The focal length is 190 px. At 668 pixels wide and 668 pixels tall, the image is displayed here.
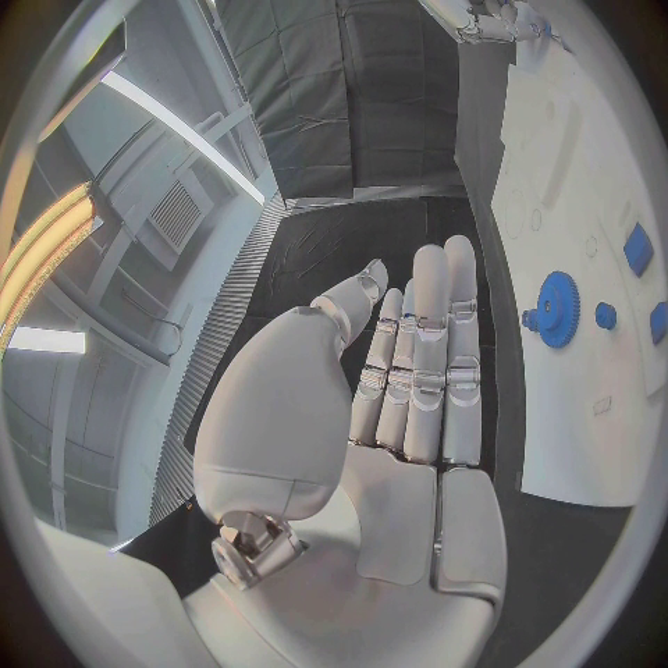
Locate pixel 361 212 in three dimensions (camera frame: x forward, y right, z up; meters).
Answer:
(1.131, 0.156, 0.641)

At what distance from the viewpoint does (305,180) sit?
3.924ft

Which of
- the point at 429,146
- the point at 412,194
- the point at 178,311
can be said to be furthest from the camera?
the point at 178,311

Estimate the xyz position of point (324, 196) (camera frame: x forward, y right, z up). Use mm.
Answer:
(1274, -91, 827)

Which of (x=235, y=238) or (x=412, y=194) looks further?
(x=235, y=238)

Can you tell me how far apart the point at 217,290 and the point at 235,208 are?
112.8cm

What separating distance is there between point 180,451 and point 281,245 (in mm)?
1322

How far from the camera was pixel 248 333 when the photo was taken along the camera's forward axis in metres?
1.04

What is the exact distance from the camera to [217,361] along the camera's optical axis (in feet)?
3.40

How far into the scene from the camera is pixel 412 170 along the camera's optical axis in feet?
3.03

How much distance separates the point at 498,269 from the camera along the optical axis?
250 millimetres

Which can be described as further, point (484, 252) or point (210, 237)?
point (210, 237)

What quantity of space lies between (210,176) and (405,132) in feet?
7.29

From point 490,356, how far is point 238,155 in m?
3.22

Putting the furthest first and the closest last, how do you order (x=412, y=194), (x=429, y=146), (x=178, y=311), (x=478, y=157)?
(x=178, y=311)
(x=412, y=194)
(x=429, y=146)
(x=478, y=157)

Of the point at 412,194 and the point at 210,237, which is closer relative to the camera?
the point at 412,194

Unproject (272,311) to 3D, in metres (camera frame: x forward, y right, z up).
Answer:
(1.043, -0.372, 0.110)

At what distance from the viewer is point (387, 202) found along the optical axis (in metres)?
1.09

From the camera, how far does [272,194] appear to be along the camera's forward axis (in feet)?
6.00

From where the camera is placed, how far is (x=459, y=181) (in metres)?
0.84

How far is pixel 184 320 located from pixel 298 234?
43.71 inches

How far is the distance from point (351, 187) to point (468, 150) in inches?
37.28

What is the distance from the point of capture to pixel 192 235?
1.58 metres
